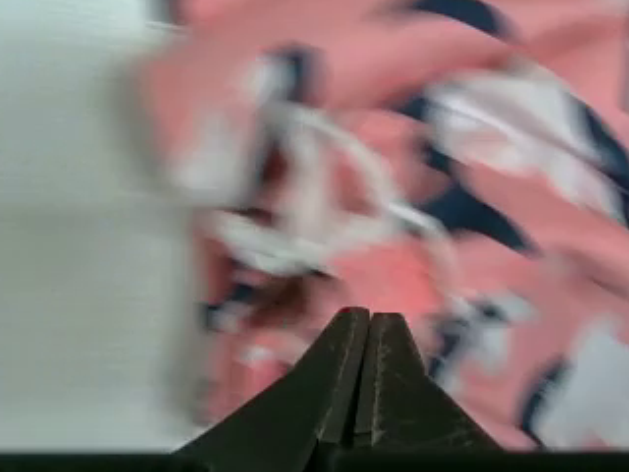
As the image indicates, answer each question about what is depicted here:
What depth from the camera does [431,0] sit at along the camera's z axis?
0.904 feet

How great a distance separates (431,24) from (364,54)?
2.8 centimetres

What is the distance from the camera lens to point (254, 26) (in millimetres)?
271

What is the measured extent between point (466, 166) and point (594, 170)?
0.060 meters

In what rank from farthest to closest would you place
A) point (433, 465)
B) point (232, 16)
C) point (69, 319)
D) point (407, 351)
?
point (69, 319)
point (232, 16)
point (407, 351)
point (433, 465)

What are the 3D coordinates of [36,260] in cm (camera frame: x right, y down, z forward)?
(-10.2, 0.9, 29.5)

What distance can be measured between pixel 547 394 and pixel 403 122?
0.168 m

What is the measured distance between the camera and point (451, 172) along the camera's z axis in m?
0.289

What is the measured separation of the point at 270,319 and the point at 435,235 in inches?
2.83

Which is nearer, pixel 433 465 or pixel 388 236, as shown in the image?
pixel 433 465

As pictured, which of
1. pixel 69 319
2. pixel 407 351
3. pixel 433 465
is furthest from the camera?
pixel 69 319

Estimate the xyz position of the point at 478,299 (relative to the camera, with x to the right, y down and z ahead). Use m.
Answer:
(0.070, 0.027, 0.321)

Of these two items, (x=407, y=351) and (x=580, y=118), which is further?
(x=580, y=118)

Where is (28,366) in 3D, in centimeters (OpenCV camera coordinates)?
(-11.0, 5.1, 31.0)

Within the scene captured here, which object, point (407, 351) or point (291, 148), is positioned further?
point (291, 148)

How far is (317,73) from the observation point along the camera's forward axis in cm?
27.0

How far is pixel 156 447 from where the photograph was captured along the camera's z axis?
0.341 meters

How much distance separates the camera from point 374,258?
0.292 metres

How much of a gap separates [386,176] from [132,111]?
0.094 meters

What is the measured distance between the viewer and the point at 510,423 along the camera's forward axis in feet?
1.196

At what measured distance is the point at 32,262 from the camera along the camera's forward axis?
0.967 ft

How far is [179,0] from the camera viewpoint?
0.273 m

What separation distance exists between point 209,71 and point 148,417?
0.501ft
